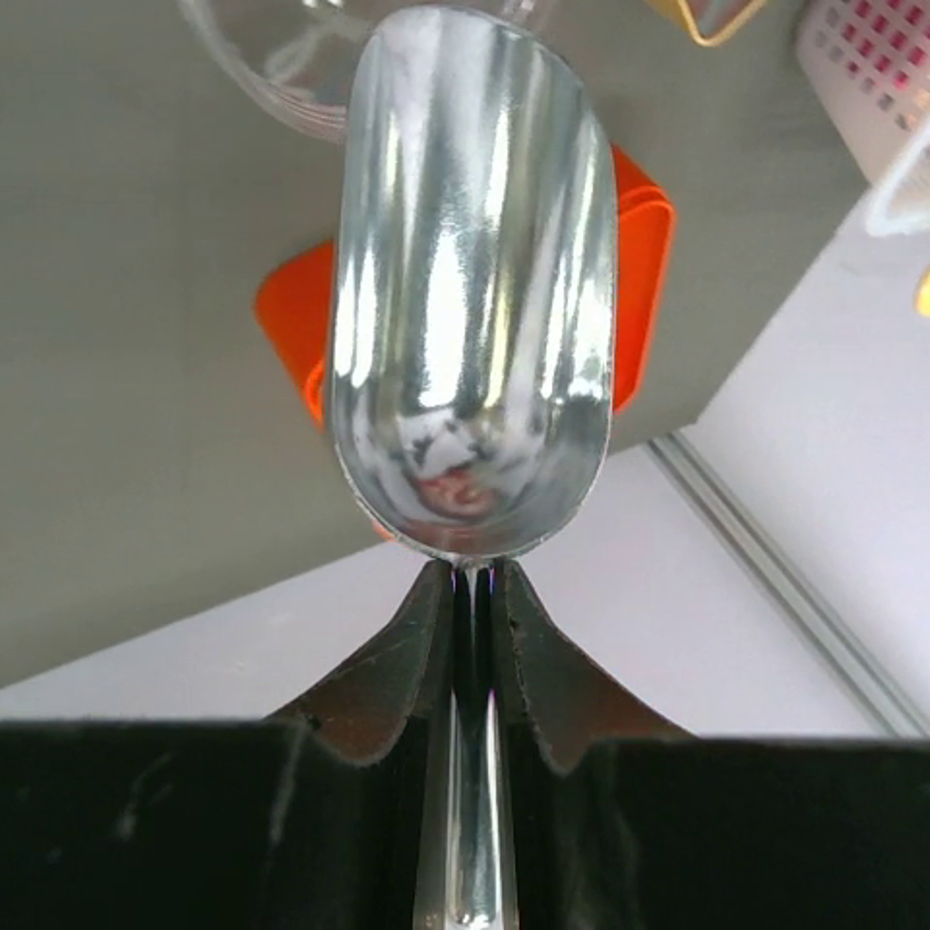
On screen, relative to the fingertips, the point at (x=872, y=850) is lower.
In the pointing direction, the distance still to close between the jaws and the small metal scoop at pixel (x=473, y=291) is 1.2 in.
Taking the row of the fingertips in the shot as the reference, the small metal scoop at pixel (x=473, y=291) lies above it.
